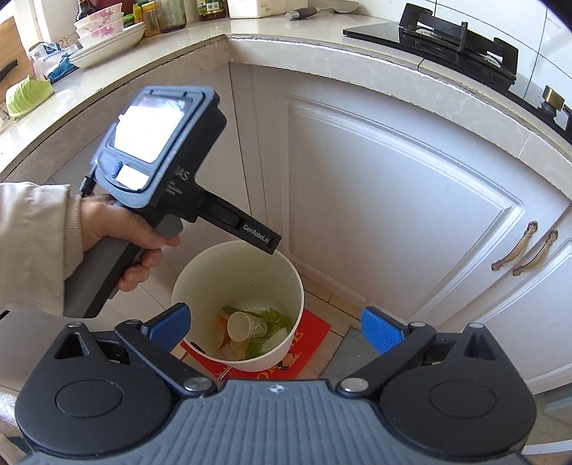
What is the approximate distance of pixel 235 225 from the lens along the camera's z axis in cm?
20.1

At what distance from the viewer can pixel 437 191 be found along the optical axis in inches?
14.52

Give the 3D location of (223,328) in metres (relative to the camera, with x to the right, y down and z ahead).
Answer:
(-0.136, 0.210, 0.650)

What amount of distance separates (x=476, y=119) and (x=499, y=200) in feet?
0.50

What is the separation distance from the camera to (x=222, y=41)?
1.059 ft

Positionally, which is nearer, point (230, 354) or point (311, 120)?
point (311, 120)

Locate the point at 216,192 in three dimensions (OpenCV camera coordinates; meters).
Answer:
(-0.143, -0.126, 0.612)

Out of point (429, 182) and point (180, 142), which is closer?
point (180, 142)

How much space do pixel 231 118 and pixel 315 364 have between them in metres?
0.74

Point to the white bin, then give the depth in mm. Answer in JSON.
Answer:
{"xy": [238, 304], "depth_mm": 685}

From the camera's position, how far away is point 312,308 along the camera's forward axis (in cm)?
90.3

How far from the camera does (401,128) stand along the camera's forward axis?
1.098 ft

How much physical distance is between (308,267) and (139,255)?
0.68 meters

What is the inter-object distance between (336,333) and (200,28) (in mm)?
944

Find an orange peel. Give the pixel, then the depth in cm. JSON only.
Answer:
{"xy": [225, 341], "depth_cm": 64.1}

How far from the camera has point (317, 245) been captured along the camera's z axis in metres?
0.71

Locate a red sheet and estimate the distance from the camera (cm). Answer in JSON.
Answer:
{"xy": [307, 336], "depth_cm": 76.9}

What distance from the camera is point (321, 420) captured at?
43 millimetres

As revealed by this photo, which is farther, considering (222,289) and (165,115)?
(222,289)

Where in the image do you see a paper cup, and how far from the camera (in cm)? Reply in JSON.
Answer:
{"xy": [247, 326], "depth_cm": 60.5}

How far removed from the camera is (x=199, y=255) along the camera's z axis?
50.4 centimetres
